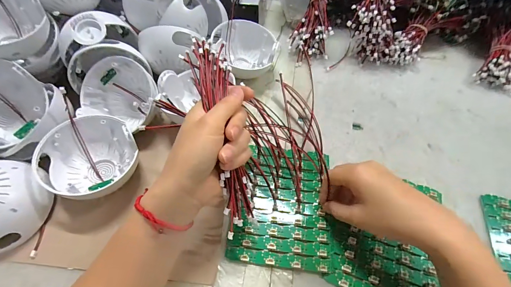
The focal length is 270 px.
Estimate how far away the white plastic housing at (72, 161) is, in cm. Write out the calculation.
Edge pixels: (31, 161), (138, 161)
Actual span: about 14.8 cm
Span in pixels = 138 - 31 = 107 px
Distance from the camera = focal length * actual span / span in pixels = 270 * 14.8 / 107 = 37.3 cm
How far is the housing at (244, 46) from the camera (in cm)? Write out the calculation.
Edge pixels: (225, 21), (264, 73)
Actual span: about 12.1 cm
Span in pixels = sqrt((264 - 225)^2 + (73 - 21)^2) = 65 px
Distance from the camera = focal length * actual span / span in pixels = 270 * 12.1 / 65 = 50.3 cm
